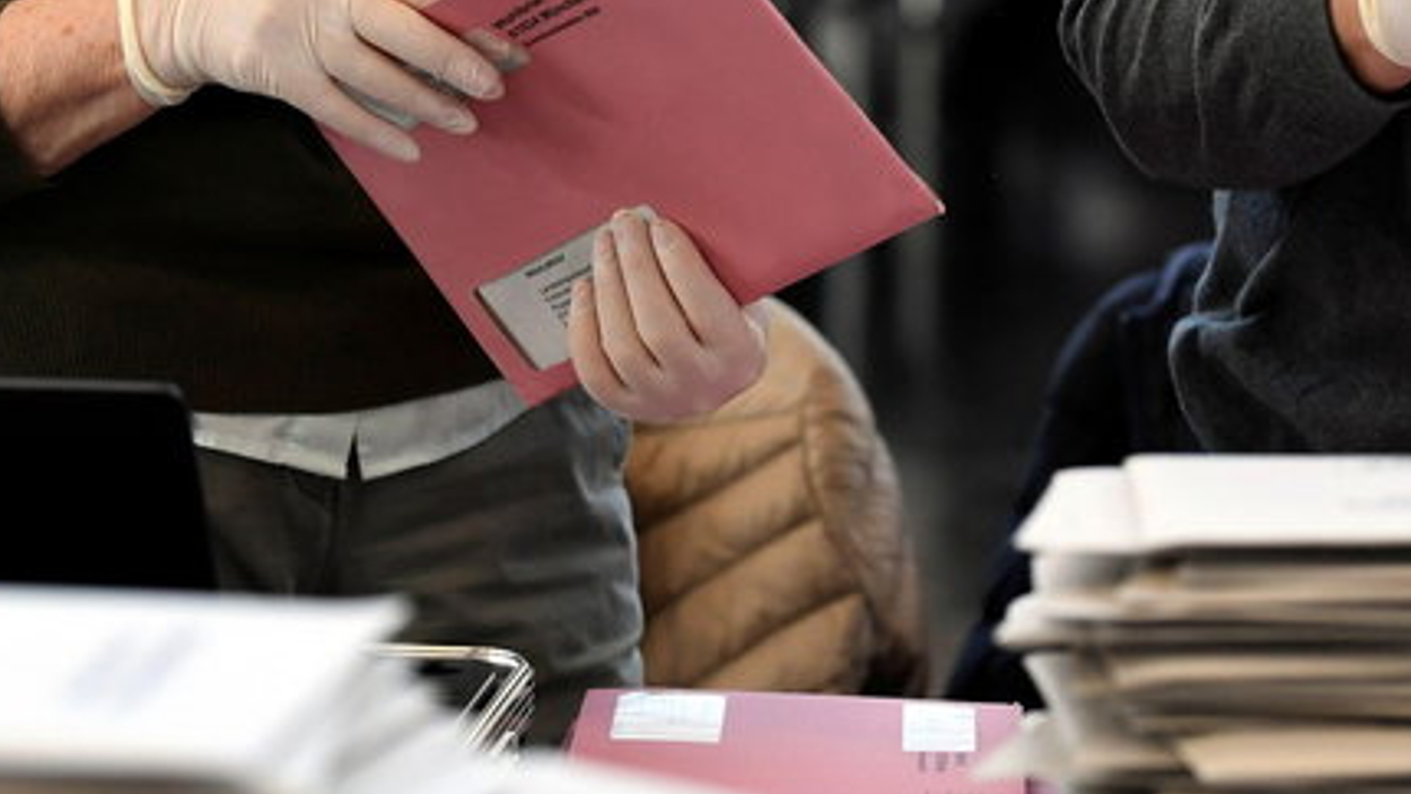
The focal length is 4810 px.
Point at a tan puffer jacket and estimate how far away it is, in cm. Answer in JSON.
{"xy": [779, 536], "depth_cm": 243.9}
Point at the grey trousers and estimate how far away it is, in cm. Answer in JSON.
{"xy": [464, 546], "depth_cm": 223.2}
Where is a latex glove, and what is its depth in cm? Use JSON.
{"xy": [310, 34], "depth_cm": 199.5}
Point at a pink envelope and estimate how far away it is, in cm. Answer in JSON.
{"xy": [631, 132], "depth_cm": 202.4}
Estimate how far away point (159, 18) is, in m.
2.046
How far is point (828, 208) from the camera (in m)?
2.012
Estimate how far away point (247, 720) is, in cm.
142.9
